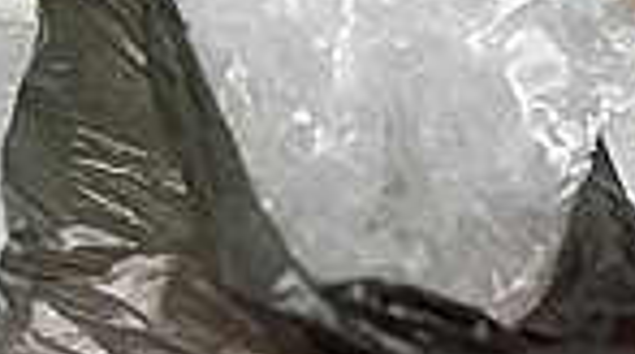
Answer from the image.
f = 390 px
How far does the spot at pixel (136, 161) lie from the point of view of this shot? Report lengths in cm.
Somewhere near 15.5 cm.
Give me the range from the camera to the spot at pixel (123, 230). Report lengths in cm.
14.7 cm or so.
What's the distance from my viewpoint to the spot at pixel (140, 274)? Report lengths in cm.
Depth: 14.4 cm.
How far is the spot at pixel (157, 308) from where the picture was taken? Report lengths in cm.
I'd say 14.2 cm.
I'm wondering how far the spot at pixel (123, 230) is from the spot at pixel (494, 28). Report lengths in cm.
I get 16.2 cm.
